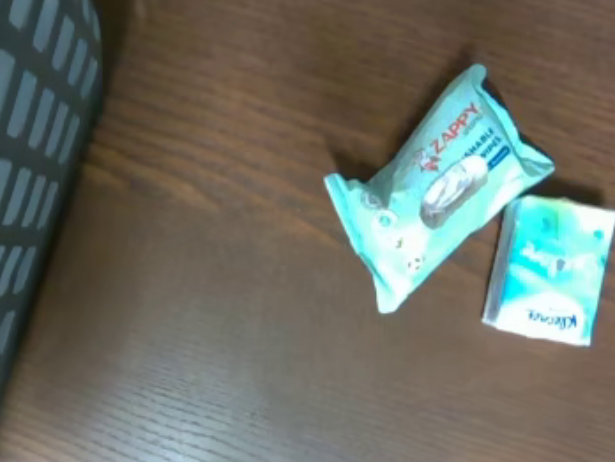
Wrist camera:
[request] Give the horizontal direction the teal wipes pack at pixel (465, 165) has to move in to be centred in the image.
[A] left
[B] right
[reply] [A] left
[request] To get the teal tissue pack at pixel (555, 238) onto the teal wipes pack at pixel (465, 165), is the required image direction down or up?
[A] up
[B] down
[reply] [A] up
[request] In which horizontal direction must the teal tissue pack at pixel (555, 238) be translated to be centred in the frame?
[A] left
[B] right
[reply] [A] left
